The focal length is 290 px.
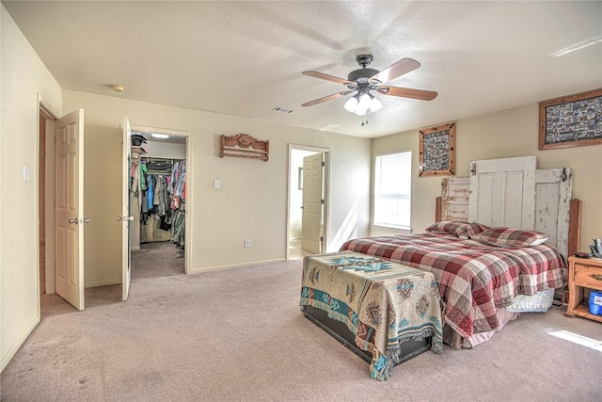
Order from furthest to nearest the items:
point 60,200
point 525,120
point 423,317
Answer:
1. point 525,120
2. point 60,200
3. point 423,317

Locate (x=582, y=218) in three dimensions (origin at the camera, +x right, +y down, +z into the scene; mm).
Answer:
(3196, 203, 3242)

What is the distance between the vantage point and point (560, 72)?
9.07 feet

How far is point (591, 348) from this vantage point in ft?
7.51

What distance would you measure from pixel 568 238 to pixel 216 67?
4.29m

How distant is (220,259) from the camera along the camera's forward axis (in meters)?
4.45

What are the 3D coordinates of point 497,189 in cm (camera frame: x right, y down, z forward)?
(268, -15, 391)

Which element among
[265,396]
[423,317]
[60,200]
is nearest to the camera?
[265,396]

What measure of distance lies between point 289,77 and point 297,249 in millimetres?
4033

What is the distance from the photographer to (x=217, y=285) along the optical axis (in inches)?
146

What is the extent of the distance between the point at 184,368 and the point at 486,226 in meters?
3.99

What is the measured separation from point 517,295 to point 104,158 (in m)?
4.87

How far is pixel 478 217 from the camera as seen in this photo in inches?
162

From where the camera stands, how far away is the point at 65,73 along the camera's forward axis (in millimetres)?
2967

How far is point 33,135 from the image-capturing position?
2471 millimetres

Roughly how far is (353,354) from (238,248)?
284 centimetres

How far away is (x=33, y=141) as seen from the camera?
2.47 meters

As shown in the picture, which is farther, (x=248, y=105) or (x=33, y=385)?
(x=248, y=105)

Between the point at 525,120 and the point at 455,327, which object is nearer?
the point at 455,327

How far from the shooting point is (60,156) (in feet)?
10.3

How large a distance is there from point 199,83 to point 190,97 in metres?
0.56

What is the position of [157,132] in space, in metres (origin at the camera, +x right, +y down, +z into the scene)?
(-2.00, -0.96, 3.98)
